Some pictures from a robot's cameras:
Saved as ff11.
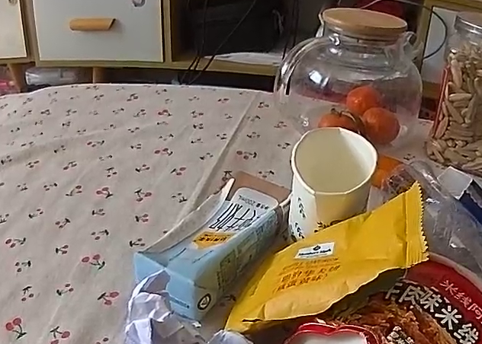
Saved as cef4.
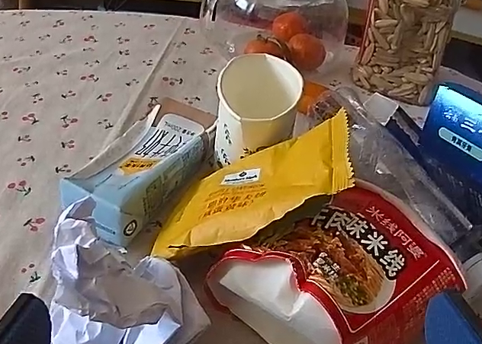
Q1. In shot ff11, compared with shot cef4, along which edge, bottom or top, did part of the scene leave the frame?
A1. bottom

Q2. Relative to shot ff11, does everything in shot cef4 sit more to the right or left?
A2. left

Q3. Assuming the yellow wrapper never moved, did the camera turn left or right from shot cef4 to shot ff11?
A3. left

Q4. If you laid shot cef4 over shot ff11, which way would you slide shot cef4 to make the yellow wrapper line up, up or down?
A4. down

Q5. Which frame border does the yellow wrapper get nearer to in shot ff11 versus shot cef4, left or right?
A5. right

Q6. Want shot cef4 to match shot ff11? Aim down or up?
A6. up

